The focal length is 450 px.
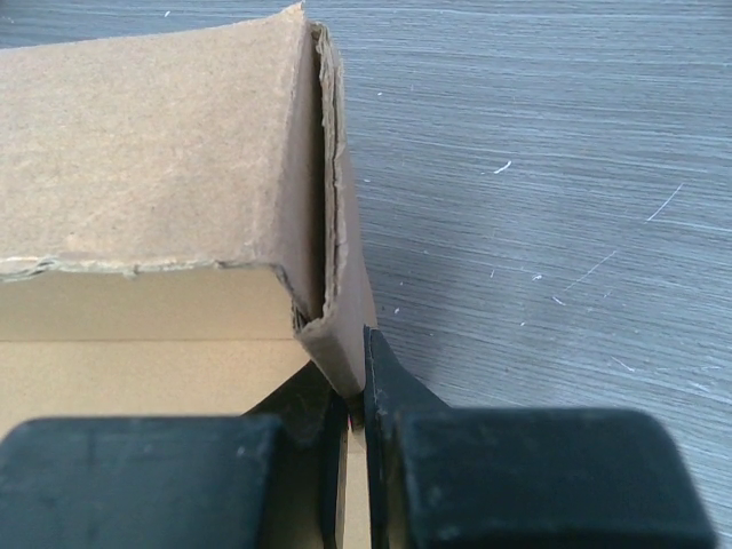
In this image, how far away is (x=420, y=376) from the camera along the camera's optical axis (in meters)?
0.275

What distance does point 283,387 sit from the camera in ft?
0.303

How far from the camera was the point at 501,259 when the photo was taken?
27.4 centimetres

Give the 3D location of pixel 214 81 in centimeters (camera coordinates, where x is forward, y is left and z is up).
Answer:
(8.7, 2.8, 3.9)

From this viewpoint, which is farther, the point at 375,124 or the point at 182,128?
the point at 375,124

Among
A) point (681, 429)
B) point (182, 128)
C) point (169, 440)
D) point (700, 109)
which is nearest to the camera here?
point (169, 440)

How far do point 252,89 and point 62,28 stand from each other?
18.35 inches

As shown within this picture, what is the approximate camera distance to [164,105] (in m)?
0.085

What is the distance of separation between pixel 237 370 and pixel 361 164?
0.160 m

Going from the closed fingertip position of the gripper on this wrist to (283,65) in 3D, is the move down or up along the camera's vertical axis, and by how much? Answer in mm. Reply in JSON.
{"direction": "up", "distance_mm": 60}

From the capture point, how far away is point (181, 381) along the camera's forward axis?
0.798 feet

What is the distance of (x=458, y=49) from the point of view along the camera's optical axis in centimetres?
30.4

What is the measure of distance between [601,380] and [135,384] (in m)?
0.258

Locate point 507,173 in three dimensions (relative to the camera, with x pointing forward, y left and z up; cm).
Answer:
(28.1, -9.2, 6.7)

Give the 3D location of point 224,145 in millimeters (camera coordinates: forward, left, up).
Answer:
(77, 23, 23)

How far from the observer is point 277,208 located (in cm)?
7.1

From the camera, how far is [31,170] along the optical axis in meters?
0.082

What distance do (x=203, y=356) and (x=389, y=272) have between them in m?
0.124

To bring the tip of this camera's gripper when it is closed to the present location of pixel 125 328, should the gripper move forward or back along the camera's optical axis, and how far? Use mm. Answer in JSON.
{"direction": "forward", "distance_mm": 85}

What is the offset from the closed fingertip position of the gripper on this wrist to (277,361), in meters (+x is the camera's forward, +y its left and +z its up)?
(0.093, 0.042, -0.026)

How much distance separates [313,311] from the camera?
79 mm

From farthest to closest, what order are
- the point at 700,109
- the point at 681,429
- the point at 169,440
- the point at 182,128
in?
the point at 700,109, the point at 681,429, the point at 182,128, the point at 169,440

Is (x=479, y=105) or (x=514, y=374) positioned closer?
(x=514, y=374)

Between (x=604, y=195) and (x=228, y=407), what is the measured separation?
0.246 metres

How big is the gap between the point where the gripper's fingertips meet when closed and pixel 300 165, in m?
0.079

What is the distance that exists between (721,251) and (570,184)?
0.086 metres

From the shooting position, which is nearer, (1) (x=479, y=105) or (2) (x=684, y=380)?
(2) (x=684, y=380)
